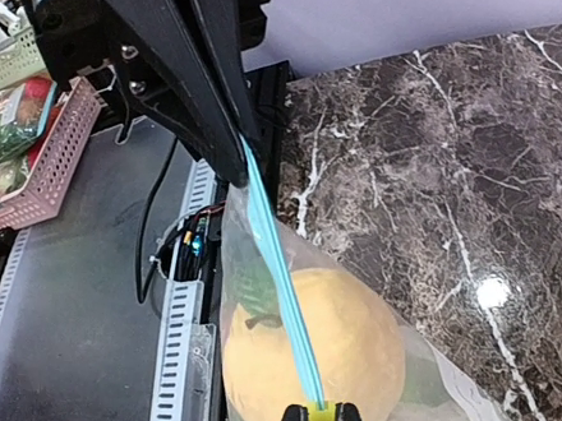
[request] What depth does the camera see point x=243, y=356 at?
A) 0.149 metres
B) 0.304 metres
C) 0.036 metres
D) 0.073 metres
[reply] A)
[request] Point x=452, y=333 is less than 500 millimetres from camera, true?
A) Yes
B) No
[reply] A)
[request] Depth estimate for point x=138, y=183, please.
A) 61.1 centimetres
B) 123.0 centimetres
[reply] A)
